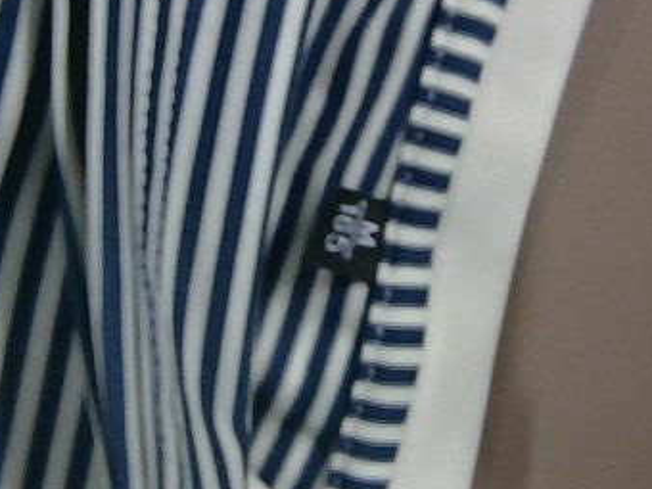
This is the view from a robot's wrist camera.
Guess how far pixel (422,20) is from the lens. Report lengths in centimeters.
14.5 cm

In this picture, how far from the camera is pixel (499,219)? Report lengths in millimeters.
159 mm

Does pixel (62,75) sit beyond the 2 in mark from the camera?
yes

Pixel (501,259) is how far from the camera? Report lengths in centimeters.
16.2 cm

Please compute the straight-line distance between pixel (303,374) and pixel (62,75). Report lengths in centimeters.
6.2 cm

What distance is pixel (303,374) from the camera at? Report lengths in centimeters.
15.0 cm

